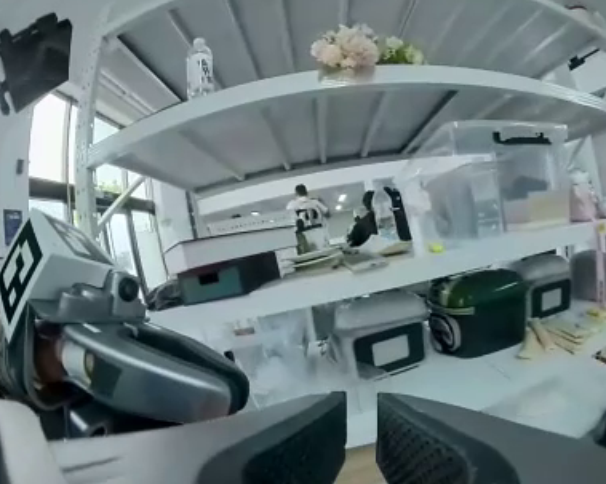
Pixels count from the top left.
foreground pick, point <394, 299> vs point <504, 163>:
point <504, 163>
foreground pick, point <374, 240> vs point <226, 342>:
point <226, 342>
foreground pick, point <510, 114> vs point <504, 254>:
point <504, 254>
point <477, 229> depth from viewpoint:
53.8 centimeters
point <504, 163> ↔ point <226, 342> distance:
78.1 centimeters
